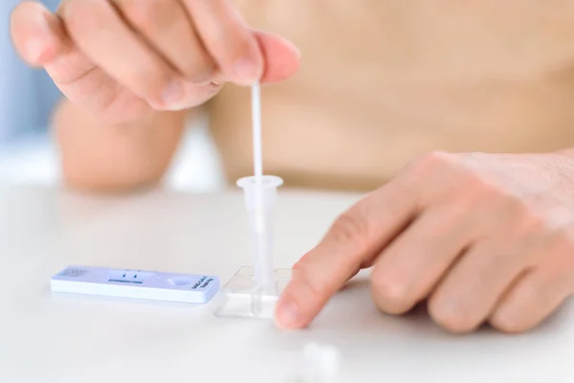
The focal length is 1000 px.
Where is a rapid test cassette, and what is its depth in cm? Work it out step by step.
Pixel: (136, 284)
Endpoints: (50, 281), (218, 288)
Span in the image = √((218 - 50)² + (288 - 281)²) = 168 px
Physical span ≈ 6.6 cm
Depth = focal length · physical span / span in the image = 1000 · 6.6 / 168 = 39.3 cm
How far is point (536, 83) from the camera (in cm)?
57.5
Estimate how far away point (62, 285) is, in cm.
39.4
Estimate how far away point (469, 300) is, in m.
0.346
